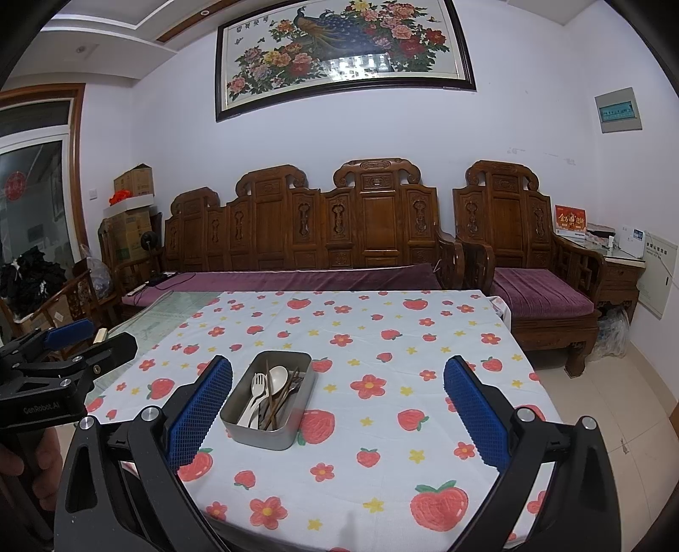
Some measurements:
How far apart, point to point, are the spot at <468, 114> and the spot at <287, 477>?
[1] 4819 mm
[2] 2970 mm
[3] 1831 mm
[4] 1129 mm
3
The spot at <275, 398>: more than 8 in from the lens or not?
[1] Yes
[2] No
1
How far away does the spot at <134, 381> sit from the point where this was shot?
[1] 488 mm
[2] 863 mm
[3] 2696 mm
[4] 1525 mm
1
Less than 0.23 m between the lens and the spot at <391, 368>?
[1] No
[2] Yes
1
